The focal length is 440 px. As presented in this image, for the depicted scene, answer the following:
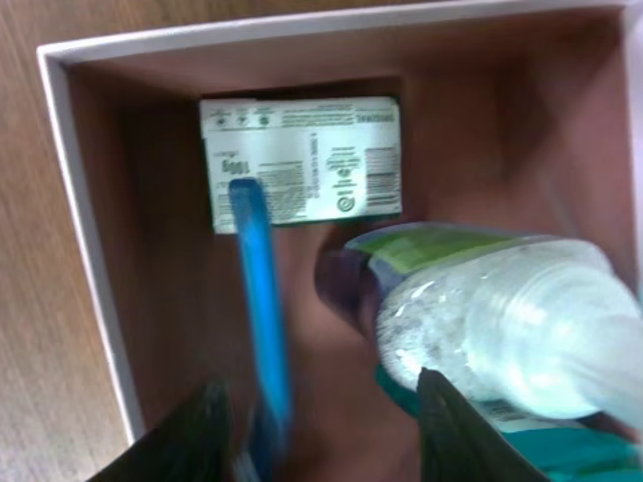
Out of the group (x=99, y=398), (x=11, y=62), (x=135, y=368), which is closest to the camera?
(x=135, y=368)

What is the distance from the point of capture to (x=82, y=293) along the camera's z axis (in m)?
0.20

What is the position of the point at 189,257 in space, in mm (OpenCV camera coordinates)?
(-64, 8, 210)

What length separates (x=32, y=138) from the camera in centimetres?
19.0

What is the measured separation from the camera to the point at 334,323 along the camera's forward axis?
231 mm

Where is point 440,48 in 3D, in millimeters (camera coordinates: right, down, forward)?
(49, -79, 179)

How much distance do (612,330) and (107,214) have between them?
0.477 feet

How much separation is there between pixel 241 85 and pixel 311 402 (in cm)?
16.4

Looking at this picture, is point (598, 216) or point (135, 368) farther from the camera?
point (598, 216)

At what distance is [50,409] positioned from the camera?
20.4 centimetres

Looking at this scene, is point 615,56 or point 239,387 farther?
point 239,387

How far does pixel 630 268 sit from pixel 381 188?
0.11 metres

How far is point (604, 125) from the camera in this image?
173mm

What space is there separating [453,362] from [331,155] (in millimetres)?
106

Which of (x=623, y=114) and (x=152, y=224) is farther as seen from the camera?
(x=152, y=224)

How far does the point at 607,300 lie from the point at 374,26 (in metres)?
0.10

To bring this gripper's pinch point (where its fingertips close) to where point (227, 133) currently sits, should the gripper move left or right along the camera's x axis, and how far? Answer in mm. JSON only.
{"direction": "left", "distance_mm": 38}

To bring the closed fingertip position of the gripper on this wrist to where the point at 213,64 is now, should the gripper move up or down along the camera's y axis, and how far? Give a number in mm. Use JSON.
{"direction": "up", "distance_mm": 95}

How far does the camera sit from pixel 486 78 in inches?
9.23

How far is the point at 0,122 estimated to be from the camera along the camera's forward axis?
18.7 centimetres

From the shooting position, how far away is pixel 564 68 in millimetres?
187

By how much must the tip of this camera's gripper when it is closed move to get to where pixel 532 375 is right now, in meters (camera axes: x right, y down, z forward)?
(0.057, 0.000, 0.018)

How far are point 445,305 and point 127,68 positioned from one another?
121mm

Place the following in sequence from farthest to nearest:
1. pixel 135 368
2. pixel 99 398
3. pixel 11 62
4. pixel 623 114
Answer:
pixel 99 398, pixel 11 62, pixel 623 114, pixel 135 368

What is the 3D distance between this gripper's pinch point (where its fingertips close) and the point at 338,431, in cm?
16.1

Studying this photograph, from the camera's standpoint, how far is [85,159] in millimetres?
122

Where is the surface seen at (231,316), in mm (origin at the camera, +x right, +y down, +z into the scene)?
(-46, 38, 219)
